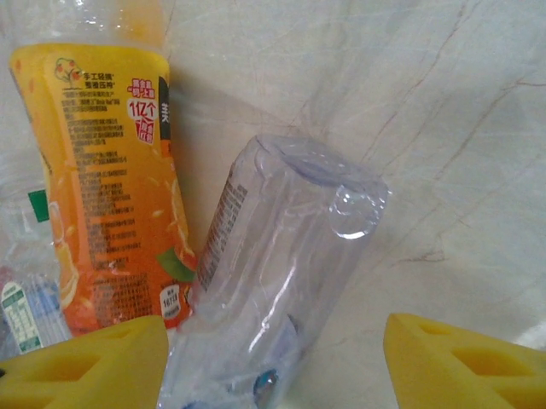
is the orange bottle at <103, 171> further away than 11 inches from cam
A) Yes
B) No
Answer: B)
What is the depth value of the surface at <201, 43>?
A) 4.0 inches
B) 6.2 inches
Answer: B)
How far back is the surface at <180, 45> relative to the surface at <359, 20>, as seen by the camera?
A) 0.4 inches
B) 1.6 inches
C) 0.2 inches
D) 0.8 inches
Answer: B)
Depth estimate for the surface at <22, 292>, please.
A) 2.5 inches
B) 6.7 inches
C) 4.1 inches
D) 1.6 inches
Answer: B)
